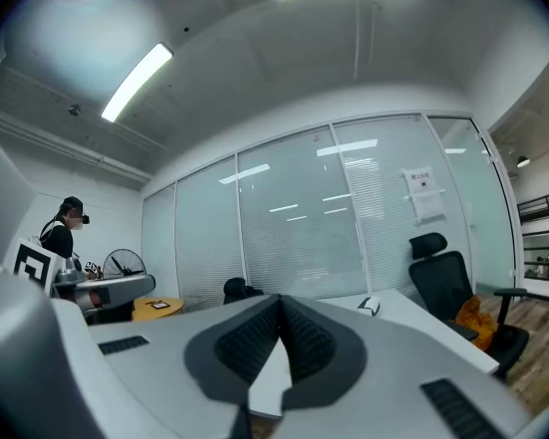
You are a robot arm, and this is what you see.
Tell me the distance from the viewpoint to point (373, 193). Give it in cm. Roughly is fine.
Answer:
Roughly 113 centimetres from the viewpoint.
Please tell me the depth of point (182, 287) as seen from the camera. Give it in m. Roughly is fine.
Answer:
Approximately 1.64 metres.
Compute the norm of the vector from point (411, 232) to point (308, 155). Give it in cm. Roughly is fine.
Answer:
Just about 117 centimetres.
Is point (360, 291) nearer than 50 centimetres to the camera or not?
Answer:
No.
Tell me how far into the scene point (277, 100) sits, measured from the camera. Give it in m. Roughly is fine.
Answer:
I'd estimate 1.67 metres.
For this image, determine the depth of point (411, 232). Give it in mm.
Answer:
I'd say 972 millimetres.
